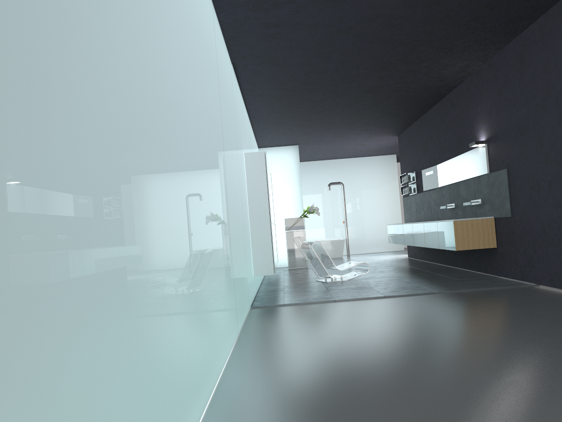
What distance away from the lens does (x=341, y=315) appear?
628 centimetres

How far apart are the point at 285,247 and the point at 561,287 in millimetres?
9202

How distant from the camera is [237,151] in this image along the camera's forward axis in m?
7.43

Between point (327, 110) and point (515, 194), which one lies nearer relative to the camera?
point (515, 194)

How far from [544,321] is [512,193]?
11.4ft

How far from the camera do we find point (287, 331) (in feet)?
18.2

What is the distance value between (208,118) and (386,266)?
9053 mm

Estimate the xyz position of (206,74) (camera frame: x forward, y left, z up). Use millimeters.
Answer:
(4520, 696, 1366)

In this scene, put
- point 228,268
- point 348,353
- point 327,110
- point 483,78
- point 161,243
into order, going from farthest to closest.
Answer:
point 327,110
point 483,78
point 228,268
point 348,353
point 161,243

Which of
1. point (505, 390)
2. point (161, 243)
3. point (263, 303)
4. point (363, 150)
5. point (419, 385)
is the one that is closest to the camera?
point (161, 243)

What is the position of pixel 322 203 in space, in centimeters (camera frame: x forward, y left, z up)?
(1901, -164, 70)

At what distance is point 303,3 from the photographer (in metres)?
5.77

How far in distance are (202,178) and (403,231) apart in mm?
9379

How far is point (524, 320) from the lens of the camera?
201 inches

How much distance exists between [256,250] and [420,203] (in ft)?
20.7

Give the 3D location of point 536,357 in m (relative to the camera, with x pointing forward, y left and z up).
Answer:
(3.77, -1.98, -1.06)

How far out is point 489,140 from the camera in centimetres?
868

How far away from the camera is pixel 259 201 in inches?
342

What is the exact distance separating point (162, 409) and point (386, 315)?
424 centimetres

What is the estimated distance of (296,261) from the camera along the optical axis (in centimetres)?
1434

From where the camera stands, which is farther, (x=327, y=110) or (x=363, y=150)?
(x=363, y=150)

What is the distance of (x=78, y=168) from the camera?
1.48m

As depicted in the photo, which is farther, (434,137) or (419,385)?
(434,137)
